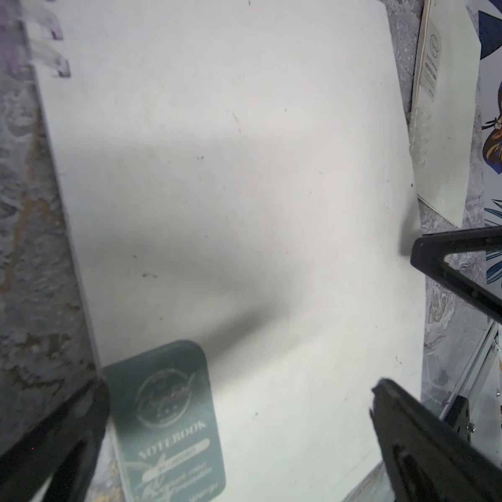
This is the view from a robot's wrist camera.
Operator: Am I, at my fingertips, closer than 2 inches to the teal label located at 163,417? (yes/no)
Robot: yes
